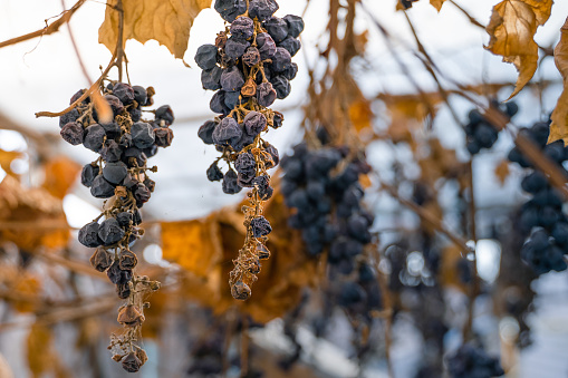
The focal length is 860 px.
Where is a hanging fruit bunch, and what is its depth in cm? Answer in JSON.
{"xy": [119, 193], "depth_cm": 56.8}
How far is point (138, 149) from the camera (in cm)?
57.9
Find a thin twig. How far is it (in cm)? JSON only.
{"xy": [474, 239], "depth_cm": 79.9}
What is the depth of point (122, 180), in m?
0.573
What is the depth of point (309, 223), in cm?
82.0
